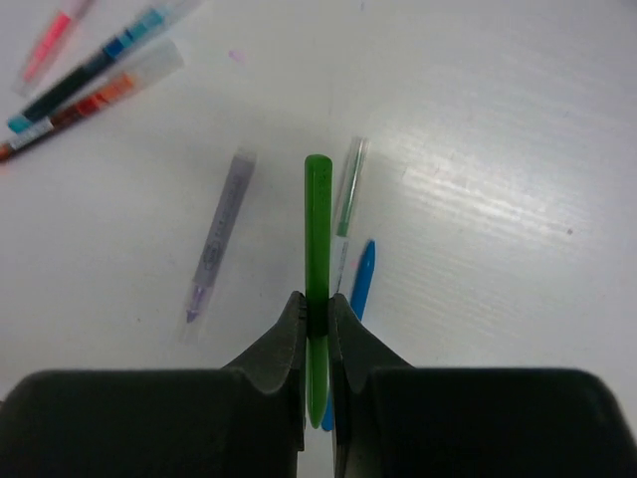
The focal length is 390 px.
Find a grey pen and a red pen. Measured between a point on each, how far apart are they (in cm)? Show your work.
Grey pen: at (242, 168), depth ≈ 21.6 cm
Red pen: at (50, 44), depth ≈ 21.8 cm
Offset across the image ≈ 13.0 cm
Depth offset = 21.8 - 21.6 = 0.2 cm
Total distance = sqrt(offset across the image^2 + depth offset^2) = sqrt(13.0^2 + 0.2^2) = 13.0 cm
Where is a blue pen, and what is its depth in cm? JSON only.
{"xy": [368, 263], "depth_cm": 21.5}
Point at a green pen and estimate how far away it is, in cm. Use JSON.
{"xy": [317, 163], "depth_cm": 10.7}
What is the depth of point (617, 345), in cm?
20.7
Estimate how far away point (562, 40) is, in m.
0.187
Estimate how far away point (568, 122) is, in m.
0.193
